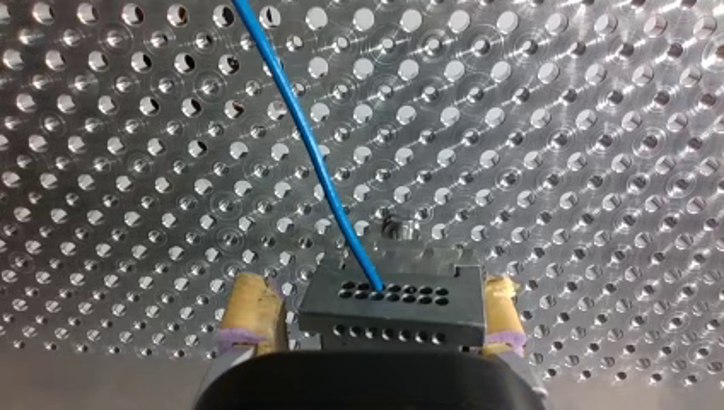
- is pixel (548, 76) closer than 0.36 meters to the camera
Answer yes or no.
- Yes.
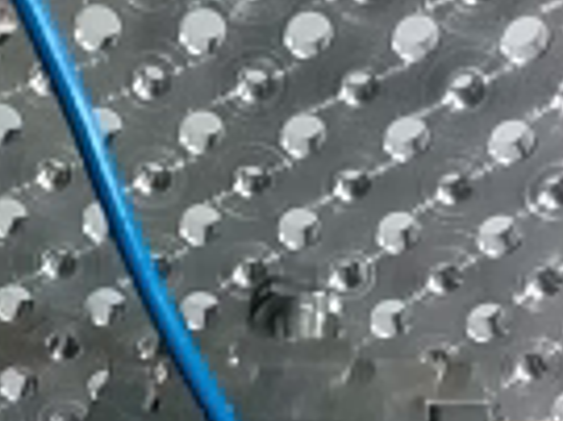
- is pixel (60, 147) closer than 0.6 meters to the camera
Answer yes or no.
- Yes.
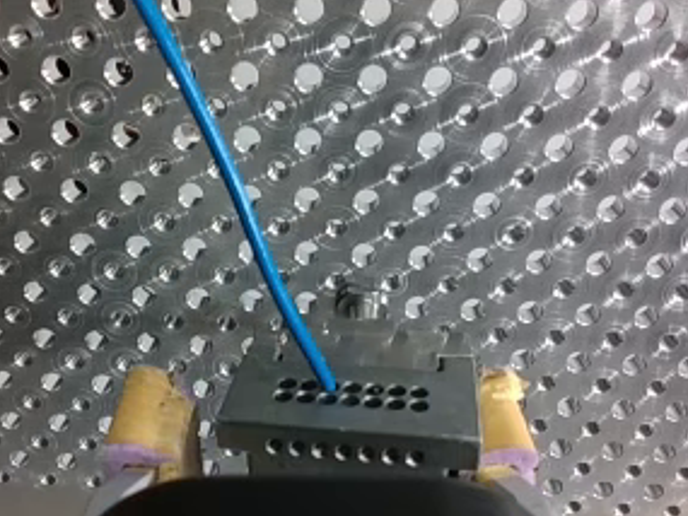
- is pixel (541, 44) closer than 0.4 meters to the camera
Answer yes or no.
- Yes.
